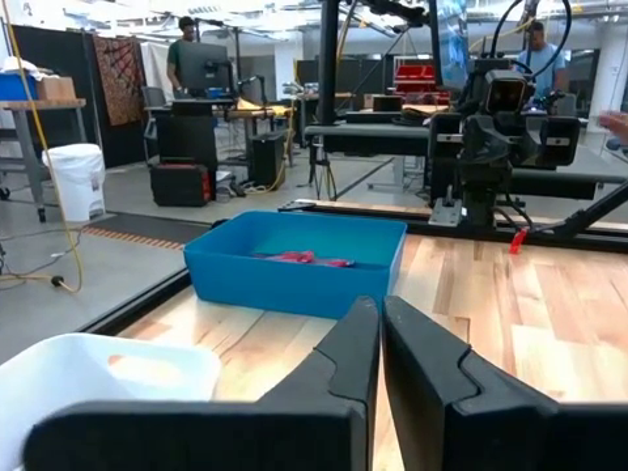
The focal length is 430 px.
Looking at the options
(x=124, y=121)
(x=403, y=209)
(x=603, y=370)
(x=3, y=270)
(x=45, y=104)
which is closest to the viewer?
(x=603, y=370)

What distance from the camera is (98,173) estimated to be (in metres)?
3.94

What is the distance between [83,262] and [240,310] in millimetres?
2864

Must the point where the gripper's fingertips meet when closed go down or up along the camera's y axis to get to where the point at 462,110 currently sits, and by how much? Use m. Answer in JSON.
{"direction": "up", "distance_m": 0.204}

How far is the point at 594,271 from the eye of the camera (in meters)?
0.58

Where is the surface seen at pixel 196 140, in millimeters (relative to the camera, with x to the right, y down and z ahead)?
(-1163, -946, 4321)

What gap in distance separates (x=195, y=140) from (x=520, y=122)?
4.13 metres

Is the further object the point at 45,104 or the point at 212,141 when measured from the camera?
the point at 212,141

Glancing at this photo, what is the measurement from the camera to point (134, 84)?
5367mm

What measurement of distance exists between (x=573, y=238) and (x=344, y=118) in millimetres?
789

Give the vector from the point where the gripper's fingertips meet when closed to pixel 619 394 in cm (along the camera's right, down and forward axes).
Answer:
(24.5, 11.6, 23.4)

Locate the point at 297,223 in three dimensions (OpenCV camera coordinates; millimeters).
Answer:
(-24, -19, 653)

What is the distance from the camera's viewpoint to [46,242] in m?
3.35

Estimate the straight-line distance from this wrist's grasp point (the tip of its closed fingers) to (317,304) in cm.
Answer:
37.4

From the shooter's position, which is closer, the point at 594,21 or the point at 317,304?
the point at 317,304

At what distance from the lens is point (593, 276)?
0.56m

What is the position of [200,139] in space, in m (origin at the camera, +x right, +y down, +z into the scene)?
(-1.122, -0.958, 4.314)

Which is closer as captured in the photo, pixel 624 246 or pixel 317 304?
pixel 317 304

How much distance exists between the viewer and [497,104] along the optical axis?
539 mm

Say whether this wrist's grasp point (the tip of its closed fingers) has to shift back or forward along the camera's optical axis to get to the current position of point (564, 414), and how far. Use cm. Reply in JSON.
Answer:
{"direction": "back", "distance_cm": 7.5}

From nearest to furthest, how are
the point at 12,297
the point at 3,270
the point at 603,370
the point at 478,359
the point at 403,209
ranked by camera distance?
1. the point at 478,359
2. the point at 603,370
3. the point at 403,209
4. the point at 12,297
5. the point at 3,270

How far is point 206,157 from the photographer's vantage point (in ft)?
14.27

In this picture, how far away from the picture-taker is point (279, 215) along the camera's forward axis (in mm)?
660

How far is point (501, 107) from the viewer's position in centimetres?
54.1

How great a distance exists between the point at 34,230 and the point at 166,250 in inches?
53.18

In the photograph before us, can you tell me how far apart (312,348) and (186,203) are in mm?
4002

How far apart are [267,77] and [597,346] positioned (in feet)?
16.17
